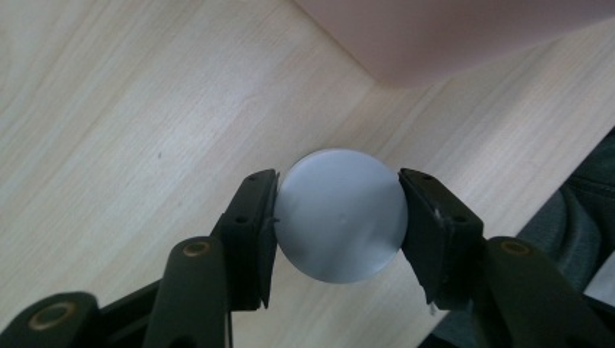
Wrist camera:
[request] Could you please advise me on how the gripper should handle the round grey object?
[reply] Please hold it gently by opposite sides of its rim and keep it level.
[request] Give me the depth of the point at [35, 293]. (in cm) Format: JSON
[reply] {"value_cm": 14.6}
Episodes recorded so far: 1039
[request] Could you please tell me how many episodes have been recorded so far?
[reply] So far, 1039 episodes have been recorded.
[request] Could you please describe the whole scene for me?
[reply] A black two-fingered gripper is holding a round, pale grey object above a light wood-grain surface. A pinkish object with a rounded corner sits at the top of the view. Dark blue fabric, which looks like denim, is visible at the right edge beyond the surface.
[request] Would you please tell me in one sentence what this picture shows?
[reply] The picture shows a black gripper with a round, light grey disc-like object between its fingers, over a pale wooden-looking surface.
